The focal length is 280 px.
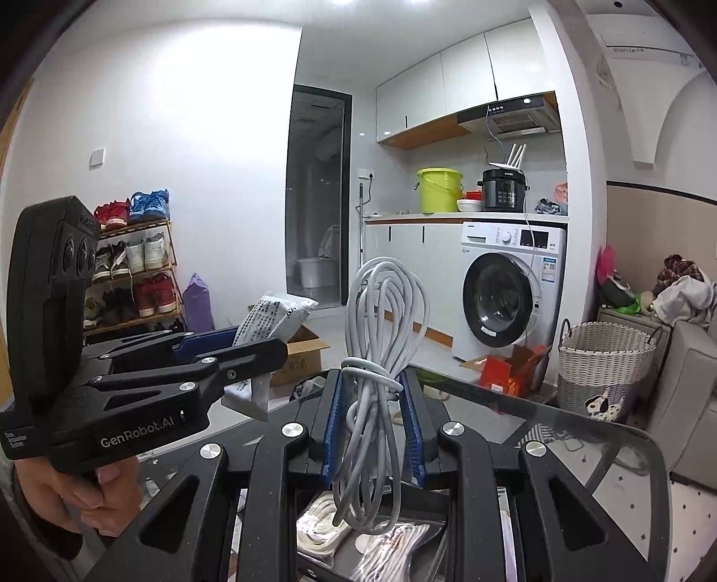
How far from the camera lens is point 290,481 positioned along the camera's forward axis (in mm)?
63

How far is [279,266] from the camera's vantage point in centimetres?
148.6

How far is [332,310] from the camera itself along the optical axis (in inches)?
96.43

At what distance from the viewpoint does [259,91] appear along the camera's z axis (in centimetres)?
112.5

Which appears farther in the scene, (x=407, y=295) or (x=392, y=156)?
(x=392, y=156)

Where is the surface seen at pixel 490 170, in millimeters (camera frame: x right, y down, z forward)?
(682, -788, 1310)

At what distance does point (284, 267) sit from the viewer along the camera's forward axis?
4.931 ft

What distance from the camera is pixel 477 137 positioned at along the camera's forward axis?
5.882 feet

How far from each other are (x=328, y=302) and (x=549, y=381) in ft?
6.470

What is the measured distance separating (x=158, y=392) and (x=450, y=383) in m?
0.571

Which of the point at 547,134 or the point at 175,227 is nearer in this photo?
the point at 175,227

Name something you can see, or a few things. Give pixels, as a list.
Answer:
- shoe rack (135, 263)
- dark glass table (559, 425)

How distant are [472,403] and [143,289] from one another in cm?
130.7

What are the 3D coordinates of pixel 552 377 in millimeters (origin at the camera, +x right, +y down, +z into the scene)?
(890, 332, 1106)

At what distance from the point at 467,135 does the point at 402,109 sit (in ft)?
1.976

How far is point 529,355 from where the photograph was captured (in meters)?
1.140

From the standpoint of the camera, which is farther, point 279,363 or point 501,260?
point 501,260

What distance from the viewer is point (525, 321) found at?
1092 mm
